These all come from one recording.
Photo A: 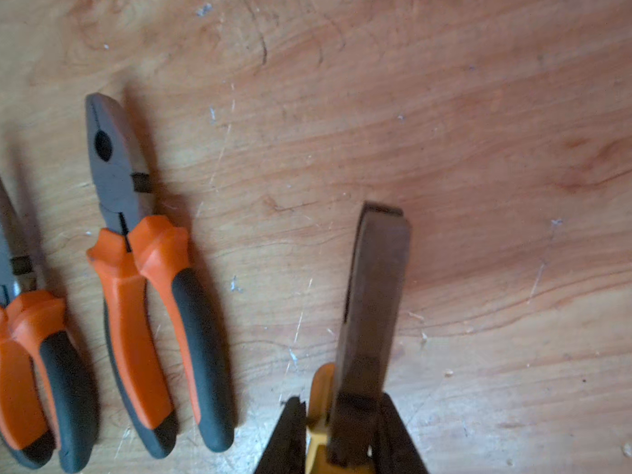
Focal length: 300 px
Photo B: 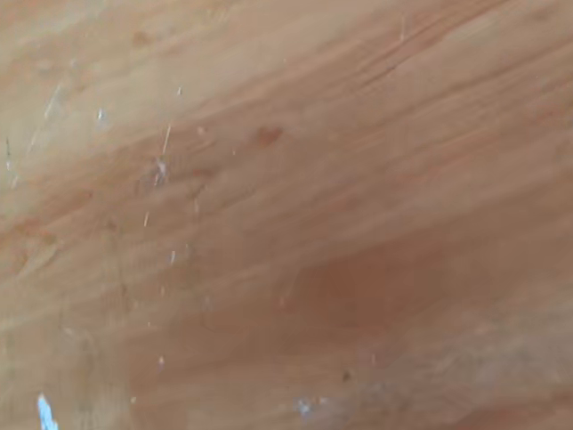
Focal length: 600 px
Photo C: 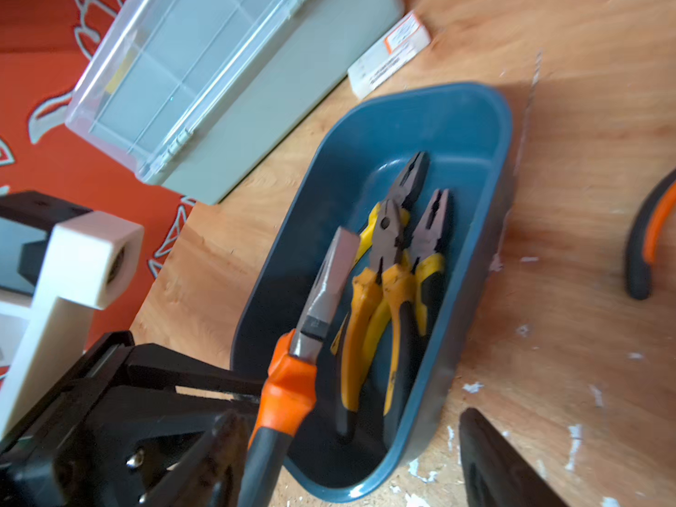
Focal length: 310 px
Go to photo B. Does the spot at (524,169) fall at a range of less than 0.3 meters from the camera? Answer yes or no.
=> Yes
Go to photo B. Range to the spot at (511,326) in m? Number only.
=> 0.215
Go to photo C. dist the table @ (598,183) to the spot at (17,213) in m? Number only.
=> 0.287
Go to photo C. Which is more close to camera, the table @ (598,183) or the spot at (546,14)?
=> table @ (598,183)
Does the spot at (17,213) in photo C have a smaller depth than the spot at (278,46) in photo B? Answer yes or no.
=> Yes
